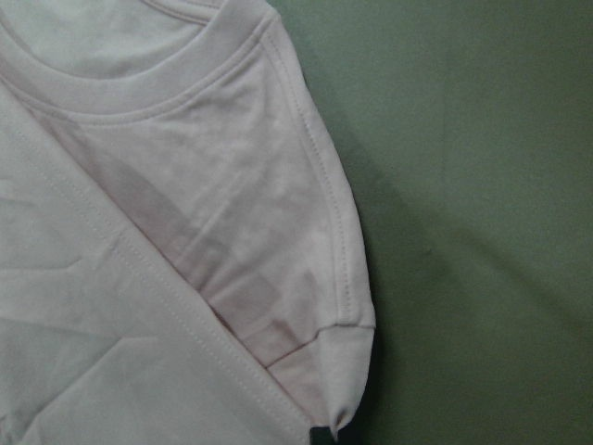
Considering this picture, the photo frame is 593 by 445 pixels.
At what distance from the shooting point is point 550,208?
172 mm

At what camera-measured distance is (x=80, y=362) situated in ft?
0.65

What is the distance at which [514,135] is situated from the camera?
0.568 ft

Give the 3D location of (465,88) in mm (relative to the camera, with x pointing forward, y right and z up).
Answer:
(175, 69, 54)

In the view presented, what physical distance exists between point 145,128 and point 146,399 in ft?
0.40

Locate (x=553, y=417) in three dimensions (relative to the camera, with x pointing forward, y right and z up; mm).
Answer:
(172, 104, -80)

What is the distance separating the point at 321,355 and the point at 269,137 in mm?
94

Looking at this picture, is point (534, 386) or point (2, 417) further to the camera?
point (2, 417)

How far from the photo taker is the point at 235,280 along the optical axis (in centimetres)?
18.8

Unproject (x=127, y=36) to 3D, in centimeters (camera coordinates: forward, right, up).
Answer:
(19.4, -7.7, 8.4)

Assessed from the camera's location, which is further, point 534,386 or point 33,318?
point 33,318

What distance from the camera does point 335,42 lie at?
0.18m

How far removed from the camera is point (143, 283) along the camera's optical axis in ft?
0.63

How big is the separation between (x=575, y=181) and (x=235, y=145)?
0.459ft

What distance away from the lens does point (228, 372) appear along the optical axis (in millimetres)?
180

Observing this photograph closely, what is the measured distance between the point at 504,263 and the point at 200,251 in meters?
0.13

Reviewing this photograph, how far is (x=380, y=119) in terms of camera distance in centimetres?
18.0

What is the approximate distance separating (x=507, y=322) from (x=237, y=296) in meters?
0.11

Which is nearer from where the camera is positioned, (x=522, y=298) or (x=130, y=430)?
(x=522, y=298)

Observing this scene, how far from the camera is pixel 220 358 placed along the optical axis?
0.18m

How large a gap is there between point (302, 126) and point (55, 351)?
0.15 meters
